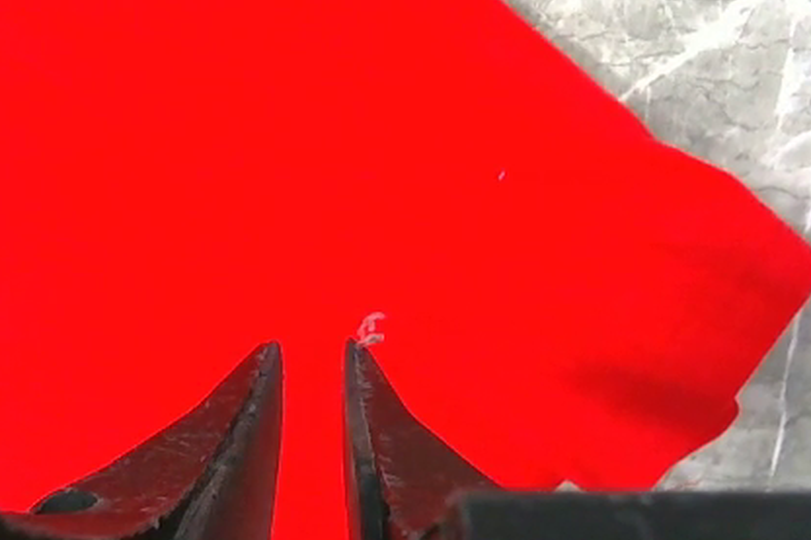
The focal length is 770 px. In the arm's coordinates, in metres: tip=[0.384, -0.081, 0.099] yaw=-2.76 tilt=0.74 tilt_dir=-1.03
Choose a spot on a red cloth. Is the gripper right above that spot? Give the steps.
Red cloth: pixel (90, 98)
Going straight down, the gripper lands at: (365, 290)
Gap right in the picture ≈ -0.085 m
Gap up in the picture ≈ 0.059 m
Picture right, in the arm's axes = (cos(yaw), sin(yaw)) = (cos(-2.76), sin(-2.76)) = (-0.928, -0.372)
Picture up, in the arm's axes = (-sin(yaw), cos(yaw)) = (0.372, -0.928)
Move = gap right × picture right + gap up × picture up = -0.085 × (-0.928, -0.372) + 0.059 × (0.372, -0.928) = (0.101, -0.023) m
Target = tip + move = (0.384, -0.081) + (0.101, -0.023) = (0.485, -0.104) m
Distance to move = √(0.101² + (-0.023)²) = 0.104 m
Lined up (within 0.02 m)? 0.104 ≥ 0.02, so no
